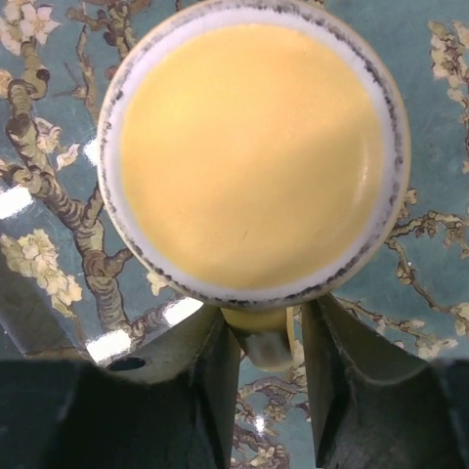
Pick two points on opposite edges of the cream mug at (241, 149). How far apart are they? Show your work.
True size ~ 5.7 cm
Edge pixels: (124, 59), (374, 251)
Apparent size = sqrt((374 - 124)**2 + (251 - 59)**2) = 315 px
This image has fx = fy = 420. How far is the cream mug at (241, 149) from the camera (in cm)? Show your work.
Depth = focal length * true size / apparent size = 420 * 5.7 / 315 = 7.6 cm
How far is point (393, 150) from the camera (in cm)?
7.4
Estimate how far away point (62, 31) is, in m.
0.171
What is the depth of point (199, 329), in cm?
9.4
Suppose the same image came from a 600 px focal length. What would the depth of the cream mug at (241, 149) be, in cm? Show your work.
Depth = focal length * true size / apparent size = 600 * 5.7 / 315 = 10.9 cm
